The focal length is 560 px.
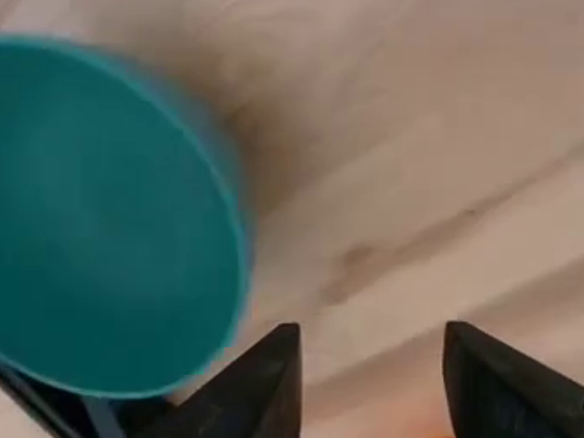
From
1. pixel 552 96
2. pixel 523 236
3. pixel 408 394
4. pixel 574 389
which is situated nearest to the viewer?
pixel 574 389

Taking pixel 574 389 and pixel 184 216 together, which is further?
pixel 184 216

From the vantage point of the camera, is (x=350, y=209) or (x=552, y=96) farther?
(x=350, y=209)

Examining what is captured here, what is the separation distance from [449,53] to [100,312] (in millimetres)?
194

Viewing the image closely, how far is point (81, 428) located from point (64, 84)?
0.191 meters

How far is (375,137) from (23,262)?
0.172 m

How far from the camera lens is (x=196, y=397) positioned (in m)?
0.073

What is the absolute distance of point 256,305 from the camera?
0.960 feet

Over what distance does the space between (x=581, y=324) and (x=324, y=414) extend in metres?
0.148

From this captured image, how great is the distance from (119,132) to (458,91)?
5.94 inches

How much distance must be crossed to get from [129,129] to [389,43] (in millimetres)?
121

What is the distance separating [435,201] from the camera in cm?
24.7

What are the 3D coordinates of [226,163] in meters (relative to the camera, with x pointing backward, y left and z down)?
(-0.208, 0.024, -0.020)

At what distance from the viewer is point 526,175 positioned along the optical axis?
233 millimetres

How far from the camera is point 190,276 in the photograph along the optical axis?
0.855 feet

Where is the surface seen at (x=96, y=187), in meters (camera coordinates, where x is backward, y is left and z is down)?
(-0.273, 0.093, -0.015)

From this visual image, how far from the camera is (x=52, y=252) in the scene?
27.2 cm

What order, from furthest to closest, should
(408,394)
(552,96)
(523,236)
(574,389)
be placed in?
(408,394), (523,236), (552,96), (574,389)

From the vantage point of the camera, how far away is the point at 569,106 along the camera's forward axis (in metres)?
0.218

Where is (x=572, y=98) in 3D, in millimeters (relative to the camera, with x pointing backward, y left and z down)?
(-217, -112, -48)

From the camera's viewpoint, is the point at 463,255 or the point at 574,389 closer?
the point at 574,389

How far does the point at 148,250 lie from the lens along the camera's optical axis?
27.3 centimetres

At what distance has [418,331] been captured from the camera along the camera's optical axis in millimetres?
277
